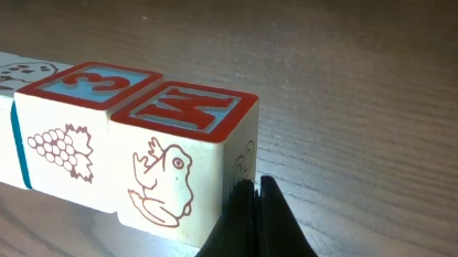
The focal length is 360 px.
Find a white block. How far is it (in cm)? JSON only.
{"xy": [182, 134], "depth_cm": 8.0}
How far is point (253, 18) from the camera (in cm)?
23.5
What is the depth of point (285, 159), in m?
0.231
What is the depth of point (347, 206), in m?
0.224
